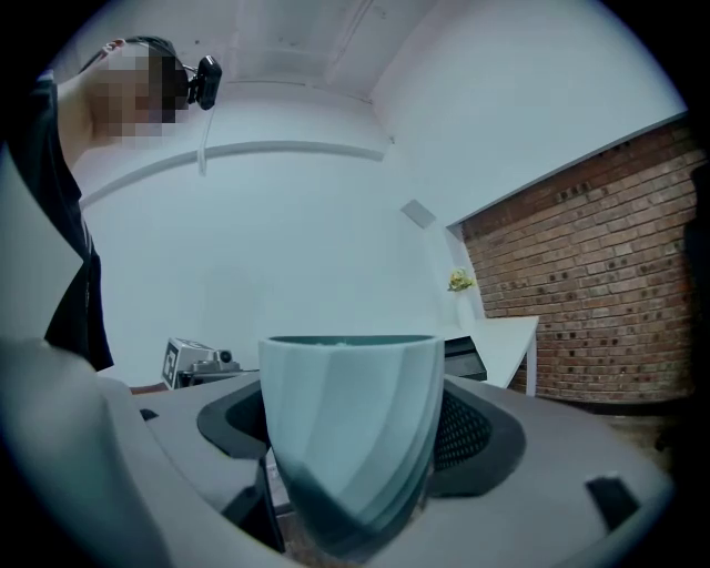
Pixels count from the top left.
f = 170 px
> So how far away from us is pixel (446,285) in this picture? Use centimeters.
106.6 cm.
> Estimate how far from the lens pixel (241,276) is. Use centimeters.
64.0 cm.
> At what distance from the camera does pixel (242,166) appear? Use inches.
27.9 in.
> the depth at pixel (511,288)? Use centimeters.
82.1 cm.
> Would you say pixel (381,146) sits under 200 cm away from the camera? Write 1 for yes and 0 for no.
1
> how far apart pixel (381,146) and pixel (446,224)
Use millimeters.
791 mm.
